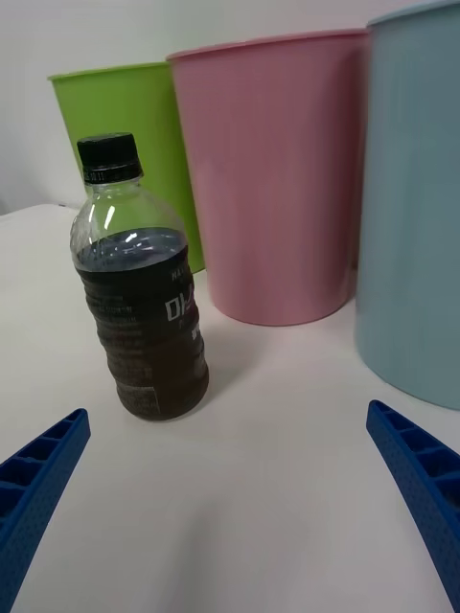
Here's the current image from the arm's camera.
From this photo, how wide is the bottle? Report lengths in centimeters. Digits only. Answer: 6.0
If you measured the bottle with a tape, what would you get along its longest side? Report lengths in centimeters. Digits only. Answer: 17.9
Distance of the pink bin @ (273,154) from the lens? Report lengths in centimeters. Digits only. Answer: 26.7
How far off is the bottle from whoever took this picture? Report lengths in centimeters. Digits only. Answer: 20.0
